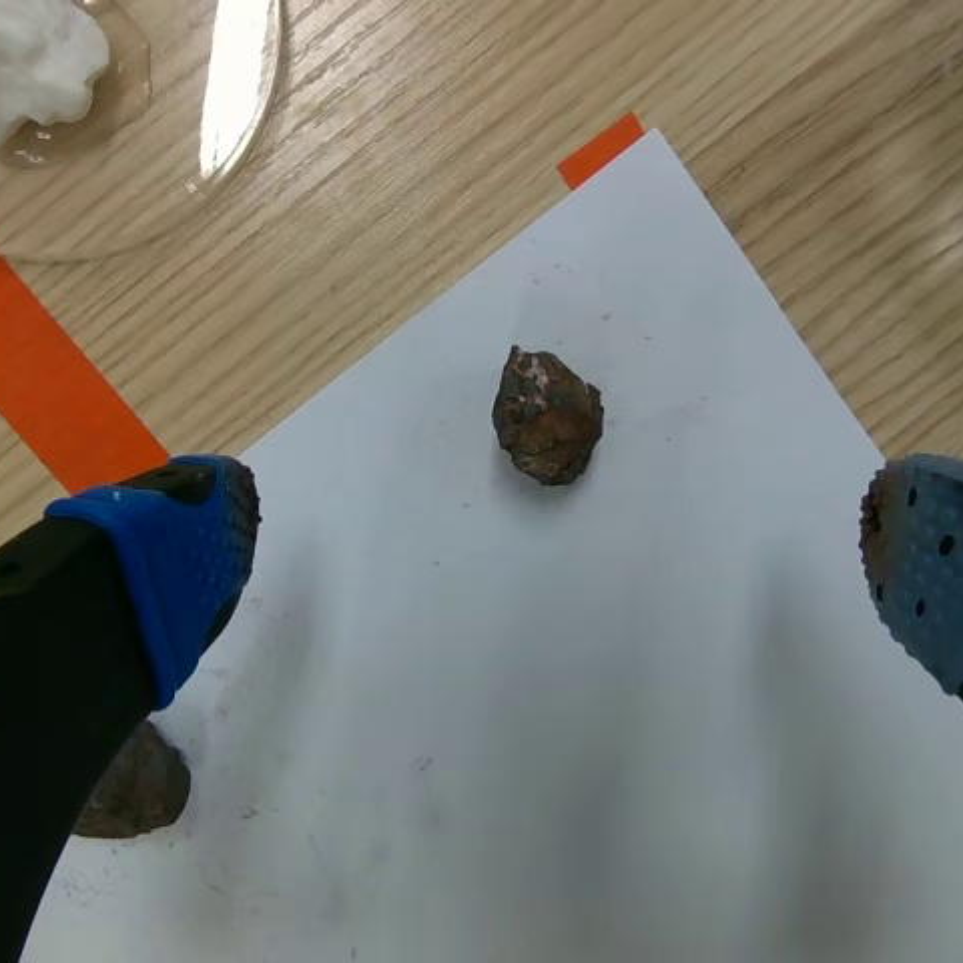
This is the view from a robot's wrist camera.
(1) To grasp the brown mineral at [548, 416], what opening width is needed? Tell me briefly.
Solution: Looks like 2.1 centimeters.
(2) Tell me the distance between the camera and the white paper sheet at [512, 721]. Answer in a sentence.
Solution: That's 16.7 centimeters.
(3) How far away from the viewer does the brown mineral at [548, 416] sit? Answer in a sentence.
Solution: That's 14.0 centimeters.
